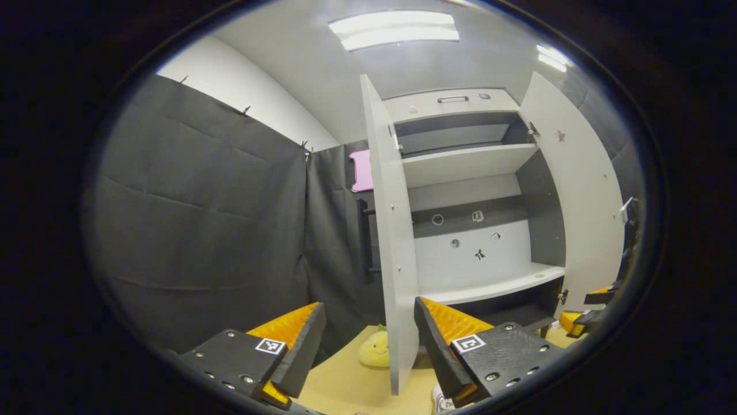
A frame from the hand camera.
**So how far away from us is the yellow plush toy seen at [375, 349] in this picture? Answer in a sentence.**
The yellow plush toy seen at [375, 349] sits 61.6 cm from the camera.

**distance from camera to point [292, 285]? Answer in a sentence.**
Point [292, 285] is at a depth of 92.1 cm.

**i need the depth for point [505, 118]
Answer in a sentence.**
From the viewpoint of this photo, point [505, 118] is 46.5 cm away.

